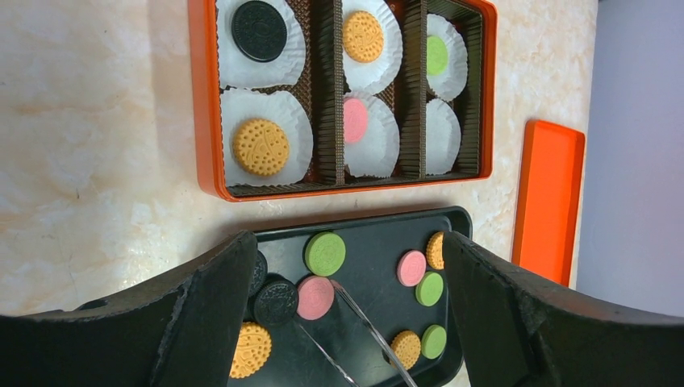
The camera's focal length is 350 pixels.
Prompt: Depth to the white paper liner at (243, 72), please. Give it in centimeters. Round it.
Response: approx. 29 centimeters

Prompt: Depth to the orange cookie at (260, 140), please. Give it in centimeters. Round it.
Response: approx. 29 centimeters

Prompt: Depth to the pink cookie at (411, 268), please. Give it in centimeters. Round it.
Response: approx. 43 centimeters

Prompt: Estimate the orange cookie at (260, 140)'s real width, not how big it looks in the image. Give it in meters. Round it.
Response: approx. 0.05 meters

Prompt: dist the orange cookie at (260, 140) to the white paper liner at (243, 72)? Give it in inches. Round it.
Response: approx. 2 inches

